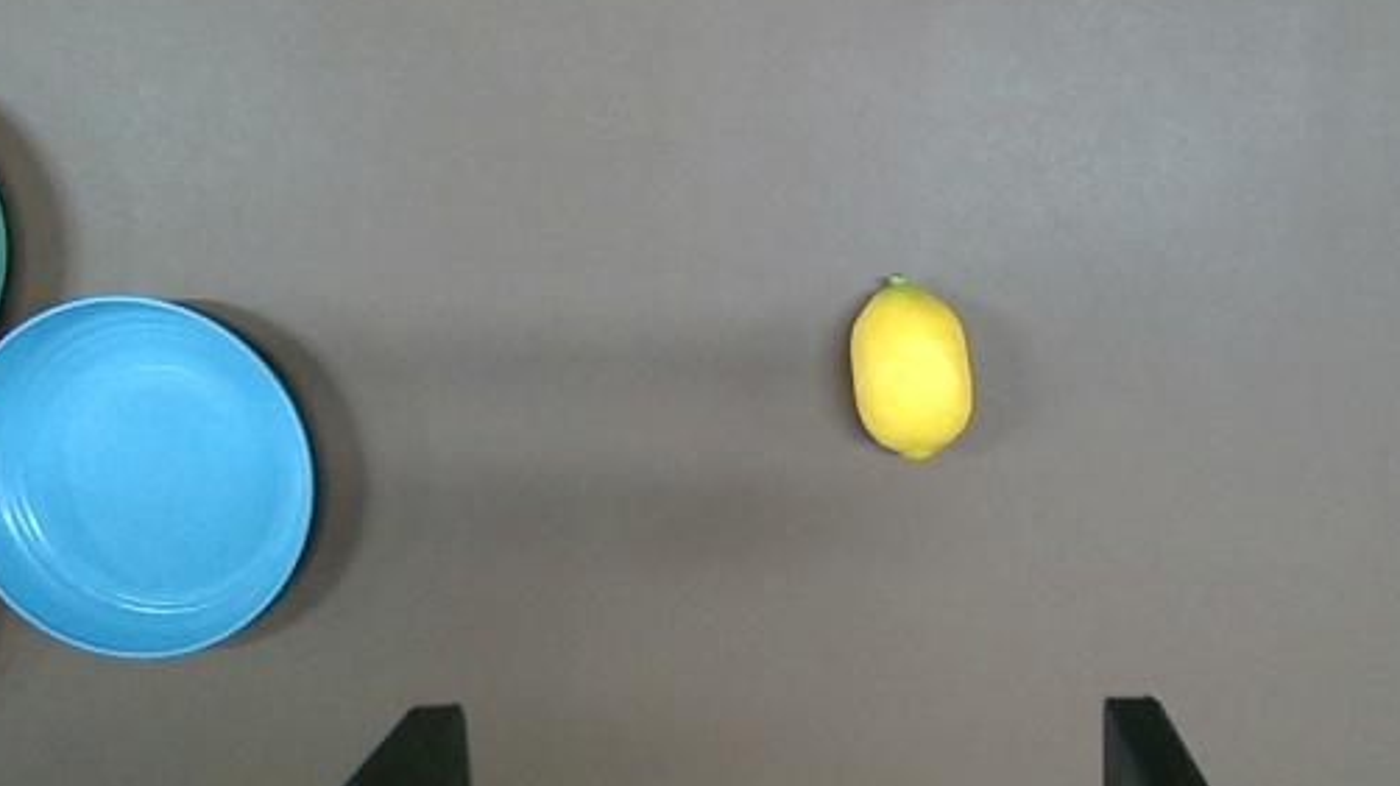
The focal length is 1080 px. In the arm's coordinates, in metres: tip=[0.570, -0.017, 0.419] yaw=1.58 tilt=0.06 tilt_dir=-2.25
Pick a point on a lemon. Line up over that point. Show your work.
Lemon: pixel (913, 360)
Where the gripper would land: (866, 380)
Gap right in the picture ≈ 0.023 m
Gap up in the picture ≈ 0.011 m
Picture right, in the arm's axes = (cos(yaw), sin(yaw)) = (cos(1.58), sin(1.58)) = (-0.009, 1.000)
Picture up, in the arm's axes = (-sin(yaw), cos(yaw)) = (-1.000, -0.009)
Move = gap right × picture right + gap up × picture up = 0.023 × (-0.009, 1.000) + 0.011 × (-1.000, -0.009) = (-0.011, 0.023) m
Target = tip + move = (0.570, -0.017) + (-0.011, 0.023) = (0.559, 0.006) m
Length of the move = √((-0.011)² + 0.023²) = 0.025 m
Lined up already (within 0.02 m)? 0.025 ≥ 0.02, so no
